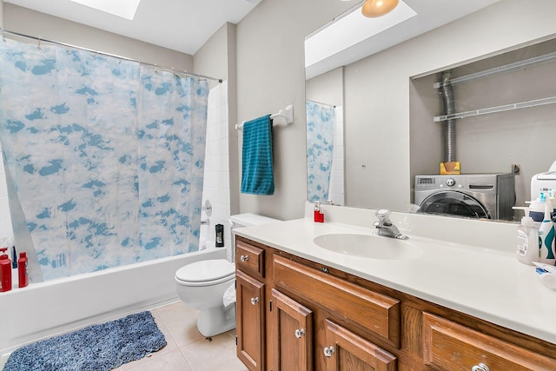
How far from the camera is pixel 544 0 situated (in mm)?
867

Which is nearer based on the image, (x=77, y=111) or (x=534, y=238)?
(x=534, y=238)

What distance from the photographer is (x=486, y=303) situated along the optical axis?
0.57 m

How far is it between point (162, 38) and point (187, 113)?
98 centimetres

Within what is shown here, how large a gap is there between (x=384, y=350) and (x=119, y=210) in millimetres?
2054

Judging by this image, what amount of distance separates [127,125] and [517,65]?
2.34 metres

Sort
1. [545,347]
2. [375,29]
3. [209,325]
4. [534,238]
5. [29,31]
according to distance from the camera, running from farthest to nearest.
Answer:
1. [29,31]
2. [209,325]
3. [375,29]
4. [534,238]
5. [545,347]

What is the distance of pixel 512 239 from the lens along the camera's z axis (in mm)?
919

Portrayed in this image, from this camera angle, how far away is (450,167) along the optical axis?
1.09 metres

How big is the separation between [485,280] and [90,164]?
2.32 meters

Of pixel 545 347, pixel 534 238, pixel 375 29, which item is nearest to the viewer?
pixel 545 347

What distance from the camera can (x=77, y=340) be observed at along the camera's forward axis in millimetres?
1728

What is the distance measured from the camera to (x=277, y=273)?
3.69ft

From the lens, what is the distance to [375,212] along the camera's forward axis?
129 cm

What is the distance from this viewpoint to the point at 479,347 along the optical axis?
1.83 feet

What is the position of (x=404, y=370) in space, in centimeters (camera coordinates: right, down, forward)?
(34, 50, 70)

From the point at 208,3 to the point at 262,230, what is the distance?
6.44ft

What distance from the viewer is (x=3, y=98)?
5.42ft

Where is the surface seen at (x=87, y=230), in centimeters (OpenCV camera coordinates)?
(-142, 34, 195)

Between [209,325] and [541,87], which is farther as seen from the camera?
[209,325]

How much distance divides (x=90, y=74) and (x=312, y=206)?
1875 millimetres

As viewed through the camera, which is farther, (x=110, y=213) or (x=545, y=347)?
(x=110, y=213)

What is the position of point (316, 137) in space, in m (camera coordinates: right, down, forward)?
(0.25, -0.31, 1.68)
